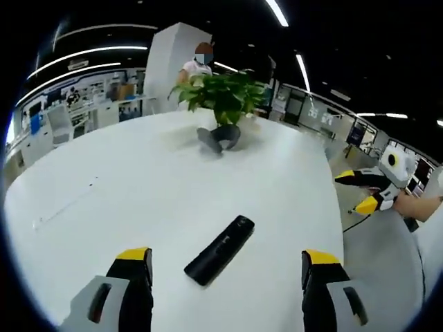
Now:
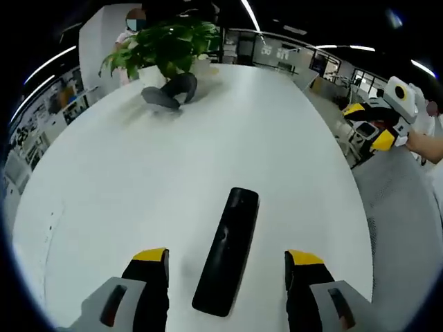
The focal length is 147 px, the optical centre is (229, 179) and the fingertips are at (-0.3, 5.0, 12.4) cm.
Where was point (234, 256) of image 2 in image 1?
[224, 253]
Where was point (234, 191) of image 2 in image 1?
[239, 217]
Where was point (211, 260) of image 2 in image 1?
[209, 249]
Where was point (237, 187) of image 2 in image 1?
[242, 215]
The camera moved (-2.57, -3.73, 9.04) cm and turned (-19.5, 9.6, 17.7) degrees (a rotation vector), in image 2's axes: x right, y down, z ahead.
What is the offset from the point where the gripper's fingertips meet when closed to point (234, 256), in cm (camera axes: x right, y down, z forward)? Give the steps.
Same point in image 1: (224, 253)
Lens distortion: small
Corrected for the turn = (224, 253) rotated by (19.5, -9.6, -17.7) degrees = (214, 200)
Shift in y = 200 − 256 = -56 px
Pixels from centre = 200 − 179 = 21 px
Depth = (focal length × move down − pixels from centre × move ahead) / shift = (147 × (-3.73) − 21 × 9.04) / (-56) = (-548.31 − 189.84) / (-56) = -738.15 / (-56) = 13.2 cm
Right of the camera ≈ 0.4 cm
Down from the camera ≈ 7.6 cm
Offset = (right, down, depth) − fingertips = (0.4, 7.6, 13.2) − (-0.3, 5.0, 12.4) = (0.7, 2.6, 0.8) cm
Between the fingers? no
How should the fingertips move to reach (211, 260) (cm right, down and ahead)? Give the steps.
Same point in image 1: (209, 249)
Lens distortion: large, but it mostly cancels out here
Corrected for the turn = (209, 249) rotated by (19.5, -9.6, -17.7) degrees = (200, 202)
Shift in y = 202 − 260 = -58 px
Pixels from centre = 202 − 179 = 23 px
Depth = (focal length × move down − pixels from centre × move ahead) / shift = (147 × (-3.73) − 23 × 9.04) / (-58) = (-548.31 − 207.92) / (-58) = -756.23 / (-58) = 13.0 cm
Right of the camera ≈ -1.8 cm
Down from the camera ≈ 8.1 cm
Offset = (right, down, depth) − fingertips = (-1.8, 8.1, 13.0) − (-0.3, 5.0, 12.4) = (-1.5, 3.1, 0.6) cm
Between the fingers? no
